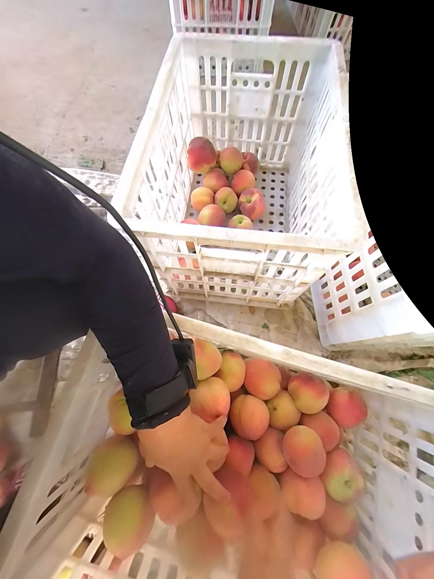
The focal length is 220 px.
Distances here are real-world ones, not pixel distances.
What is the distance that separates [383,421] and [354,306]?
0.680ft

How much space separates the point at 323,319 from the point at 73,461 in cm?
55.3

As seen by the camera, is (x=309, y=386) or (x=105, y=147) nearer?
(x=309, y=386)

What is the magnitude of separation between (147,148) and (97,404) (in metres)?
0.412

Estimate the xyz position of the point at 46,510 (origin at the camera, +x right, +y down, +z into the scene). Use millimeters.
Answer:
(-209, 273, 266)

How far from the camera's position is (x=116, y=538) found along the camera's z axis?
29.5 centimetres

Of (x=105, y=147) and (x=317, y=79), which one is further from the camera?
(x=105, y=147)

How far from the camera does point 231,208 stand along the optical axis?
629 mm

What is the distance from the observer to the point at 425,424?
12.38 inches

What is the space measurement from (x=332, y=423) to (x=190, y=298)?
0.406m

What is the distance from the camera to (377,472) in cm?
36.8

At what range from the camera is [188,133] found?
0.626m

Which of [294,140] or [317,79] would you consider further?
[294,140]

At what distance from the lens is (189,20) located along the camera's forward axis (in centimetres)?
83.7

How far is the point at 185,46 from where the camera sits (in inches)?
20.19

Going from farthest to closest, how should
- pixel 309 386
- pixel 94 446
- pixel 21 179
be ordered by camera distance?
pixel 309 386 > pixel 94 446 > pixel 21 179

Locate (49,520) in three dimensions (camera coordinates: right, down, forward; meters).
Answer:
(-0.214, 0.294, 0.275)

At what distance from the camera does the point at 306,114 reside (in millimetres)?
558

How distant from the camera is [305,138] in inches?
22.55

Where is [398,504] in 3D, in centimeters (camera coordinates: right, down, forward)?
(27.0, 31.9, 32.0)

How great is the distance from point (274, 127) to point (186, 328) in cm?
64.1

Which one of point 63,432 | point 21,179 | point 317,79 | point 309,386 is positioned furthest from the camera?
point 317,79

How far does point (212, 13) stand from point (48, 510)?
1.364 m
